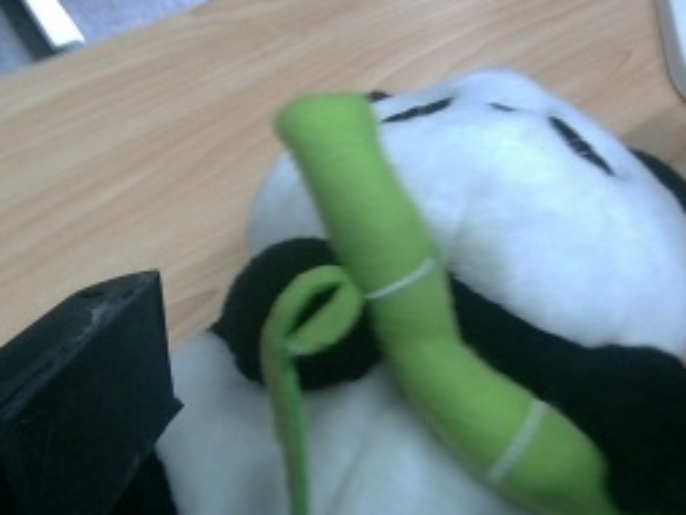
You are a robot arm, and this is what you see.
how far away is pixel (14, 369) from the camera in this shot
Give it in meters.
Pixel (14, 369) sits about 0.066 m away.
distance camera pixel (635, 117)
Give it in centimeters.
The depth is 30.8 cm.
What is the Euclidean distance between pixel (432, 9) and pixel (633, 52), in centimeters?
Around 12.3 cm.
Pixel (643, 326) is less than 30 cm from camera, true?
yes
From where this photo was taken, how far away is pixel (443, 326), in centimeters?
Roughly 11.4 cm from the viewpoint.
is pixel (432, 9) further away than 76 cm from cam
no
